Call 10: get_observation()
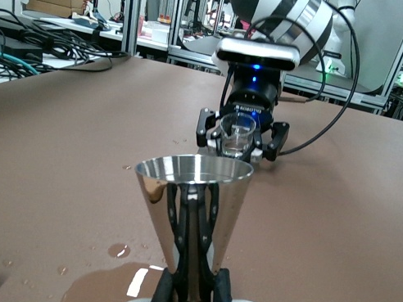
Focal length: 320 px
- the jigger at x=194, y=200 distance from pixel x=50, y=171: 28.9 centimetres
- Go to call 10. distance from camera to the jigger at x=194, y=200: 10.9 centimetres
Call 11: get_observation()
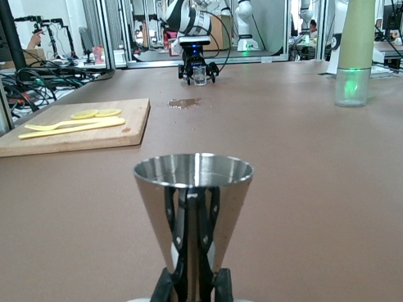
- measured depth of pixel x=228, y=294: 13.1 centimetres
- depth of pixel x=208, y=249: 11.9 centimetres
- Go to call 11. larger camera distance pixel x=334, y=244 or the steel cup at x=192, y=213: pixel x=334, y=244
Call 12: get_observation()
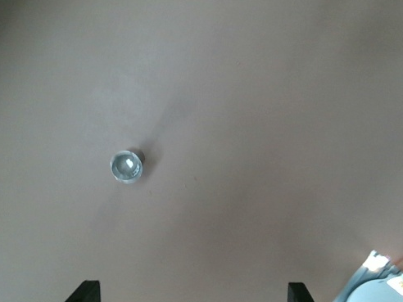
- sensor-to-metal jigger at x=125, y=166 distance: 60.2 centimetres
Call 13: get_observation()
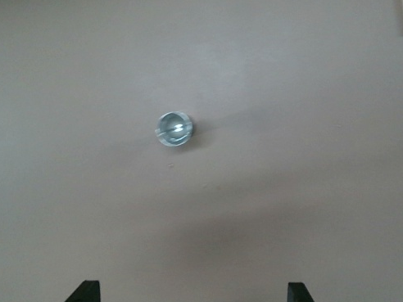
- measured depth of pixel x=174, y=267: 59.6 centimetres
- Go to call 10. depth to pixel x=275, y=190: 40.9 centimetres
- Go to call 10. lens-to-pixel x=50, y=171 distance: 34.9 centimetres
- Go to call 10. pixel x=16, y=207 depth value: 28.3 centimetres
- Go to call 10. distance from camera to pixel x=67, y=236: 26.0 centimetres
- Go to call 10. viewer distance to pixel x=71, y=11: 214.3 centimetres
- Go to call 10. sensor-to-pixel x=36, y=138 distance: 41.4 centimetres
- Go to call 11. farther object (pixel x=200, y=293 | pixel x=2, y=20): pixel x=2, y=20
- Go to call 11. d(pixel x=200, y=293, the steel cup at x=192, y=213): 4.0 centimetres
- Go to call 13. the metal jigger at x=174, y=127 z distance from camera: 53.8 centimetres
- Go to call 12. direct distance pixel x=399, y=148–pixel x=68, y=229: 71.1 centimetres
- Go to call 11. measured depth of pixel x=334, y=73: 117.2 centimetres
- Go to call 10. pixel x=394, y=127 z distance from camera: 98.0 centimetres
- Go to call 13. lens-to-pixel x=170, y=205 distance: 58.2 centimetres
